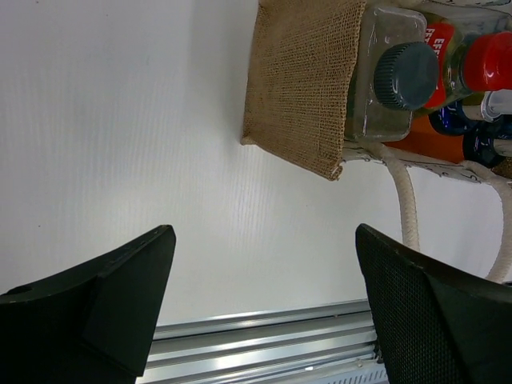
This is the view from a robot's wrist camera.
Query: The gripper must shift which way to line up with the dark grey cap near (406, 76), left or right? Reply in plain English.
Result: Right, I think.
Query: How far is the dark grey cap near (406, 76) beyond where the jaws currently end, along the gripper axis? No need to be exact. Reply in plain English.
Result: That'd be 7 centimeters.
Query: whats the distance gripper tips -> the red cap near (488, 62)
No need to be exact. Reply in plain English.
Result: roughly 15 centimeters
